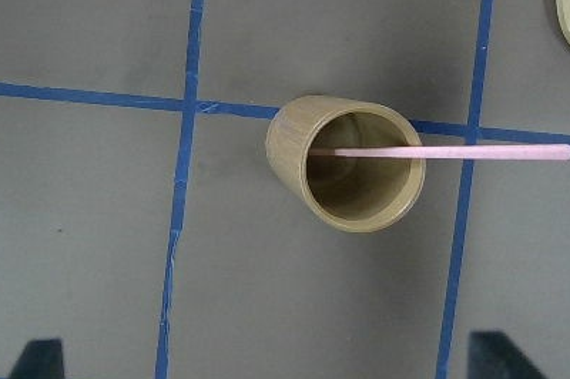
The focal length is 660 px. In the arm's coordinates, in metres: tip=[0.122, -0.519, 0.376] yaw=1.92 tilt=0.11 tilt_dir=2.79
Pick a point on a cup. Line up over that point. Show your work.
Cup: pixel (359, 194)
Where the gripper would land: (196, 178)
Offset right in the image ≈ 0.115 m
Offset up in the image ≈ -0.007 m
Image right, in the arm's axes = (cos(yaw), sin(yaw)) = (cos(1.92), sin(1.92)) = (-0.342, 0.940)
Image up, in the arm's axes = (-sin(yaw), cos(yaw)) = (-0.940, -0.342)
Move = offset right × image right + offset up × image up = 0.115 × (-0.342, 0.940) + (-0.007) × (-0.940, -0.342) = (-0.033, 0.110) m
Target = tip + move = (0.122, -0.519) + (-0.033, 0.110) = (0.089, -0.409) m
Distance to move = √((-0.033)² + 0.110²) = 0.115 m
Lined up before moving (within 0.02 m)? 0.115 ≥ 0.02, so no
